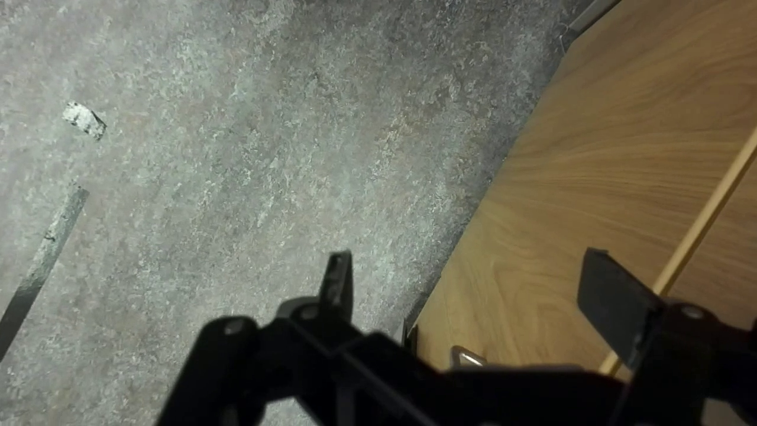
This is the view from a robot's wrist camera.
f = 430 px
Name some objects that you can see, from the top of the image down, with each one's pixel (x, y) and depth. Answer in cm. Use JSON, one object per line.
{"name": "white tape piece", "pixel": [77, 115], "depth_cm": 93.2}
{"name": "wooden cabinet", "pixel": [643, 118], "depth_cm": 41.7}
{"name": "gray tape strip", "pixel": [55, 238], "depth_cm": 96.2}

